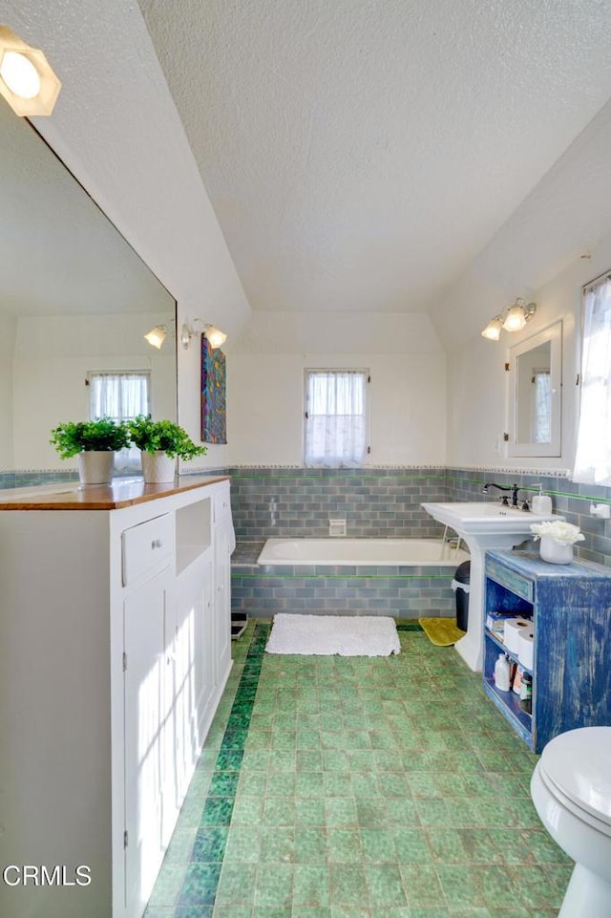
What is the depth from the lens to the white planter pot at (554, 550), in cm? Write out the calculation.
Edges: (539, 550), (573, 550)
Real span parallel to the image plane ≈ 16.8 cm
Span in the image = 573 - 539 = 34 px
Focal length ≈ 380 px
Depth = focal length × real span / span in the image = 380 × 16.8 / 34 = 187.8 cm
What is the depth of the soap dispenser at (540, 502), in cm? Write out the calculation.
Edges: (540, 484), (540, 516)
Real span parallel to the image plane ≈ 19.3 cm
Span in the image = 516 - 484 = 32 px
Depth = focal length × real span / span in the image = 380 × 19.3 / 32 = 229.2 cm
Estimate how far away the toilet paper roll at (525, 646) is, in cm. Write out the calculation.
Edges: (529, 627), (528, 670)
Real span parallel to the image plane ≈ 20.5 cm
Span in the image = √((529 - 528)² + (670 - 627)²) = 43 px
Depth = focal length × real span / span in the image = 380 × 20.5 / 43 = 181.2 cm
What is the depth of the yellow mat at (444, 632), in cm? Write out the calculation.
Edges: (424, 632), (464, 632)
Real span parallel to the image plane ≈ 30.6 cm
Span in the image = 464 - 424 = 40 px
Depth = focal length × real span / span in the image = 380 × 30.6 / 40 = 290.7 cm
